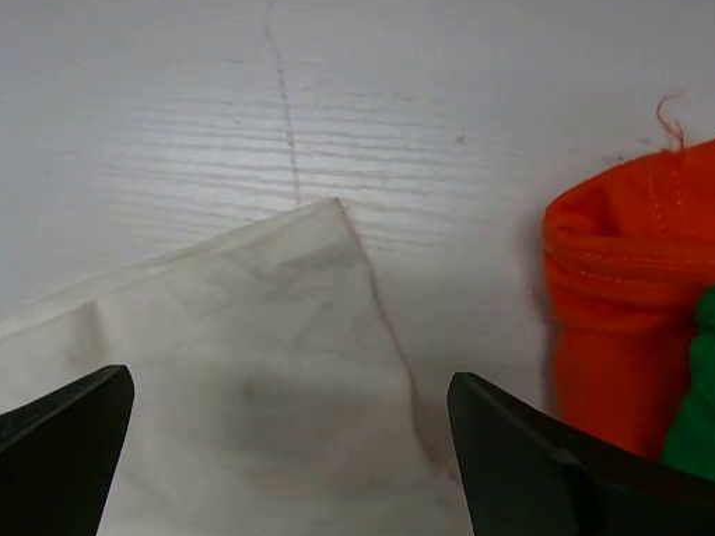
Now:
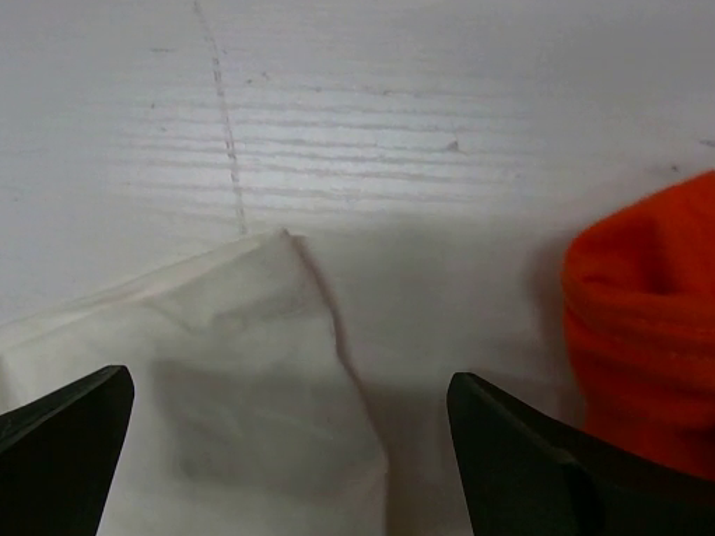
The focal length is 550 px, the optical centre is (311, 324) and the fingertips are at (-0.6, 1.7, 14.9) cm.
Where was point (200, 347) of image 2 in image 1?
[265, 289]
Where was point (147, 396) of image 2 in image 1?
[218, 332]
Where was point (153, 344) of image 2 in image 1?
[225, 289]
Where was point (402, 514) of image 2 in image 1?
[419, 424]
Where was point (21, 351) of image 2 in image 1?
[114, 298]
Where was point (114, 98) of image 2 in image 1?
[198, 98]
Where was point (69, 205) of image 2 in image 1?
[158, 179]
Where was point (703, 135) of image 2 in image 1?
[640, 135]
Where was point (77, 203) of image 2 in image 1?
[165, 178]
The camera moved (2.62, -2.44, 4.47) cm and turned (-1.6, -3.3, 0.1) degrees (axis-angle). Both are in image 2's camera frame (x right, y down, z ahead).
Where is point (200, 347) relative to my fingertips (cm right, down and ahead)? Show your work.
Match in image 1: (265, 289)
Lens distortion: small
Without the rotation = (265, 289) rotated by (1.6, 3.3, -0.1) degrees = (297, 274)
Shift in x = 297 - 200 = 97 px
Pixels from centre = 297 - 311 = -14 px
Depth = (focal length × move right - pixels from centre × move ahead) / shift = (550 × 2.62 - (-14) × 4.47) / 97 = (1441 - (-62.58)) / 97 = 1503.58 / 97 = 15.5 cm
Right of the camera = (x - centre x) × depth / focal length = (200 - 311) × 15.5 / 550 = -3.1 cm
Down from the camera = (y - centre y) × depth / focal length = (347 - 324) × 15.5 / 550 = 0.6 cm
Offset = (right, down, depth) - fingertips = (-3.1, 0.6, 15.5) - (-0.6, 1.7, 14.9) = (-2.5, -1.1, 0.6) cm
Would the fingertips close on that exact spot? maybe
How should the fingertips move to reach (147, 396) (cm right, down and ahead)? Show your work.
Match in image 1: (218, 332)
Lens distortion: small
Without the rotation = (218, 332) rotated by (1.6, 3.3, -0.1) degrees = (250, 317)
Shift in x = 250 - 147 = 103 px
Pixels from centre = 250 - 311 = -61 px
Depth = (focal length × move right - pixels from centre × move ahead) / shift = (550 × 2.62 - (-61) × 4.47) / 103 = (1441 - (-272.67)) / 103 = 1713.67 / 103 = 16.6 cm
Right of the camera = (x - centre x) × depth / focal length = (147 - 311) × 16.6 / 550 = -4.9 cm
Down from the camera = (y - centre y) × depth / focal length = (396 - 324) × 16.6 / 550 = 2.2 cm
Offset = (right, down, depth) - fingertips = (-4.9, 2.2, 16.6) - (-0.6, 1.7, 14.9) = (-4.3, 0.5, 1.7) cm
Would the fingertips close on that exact spot? maybe
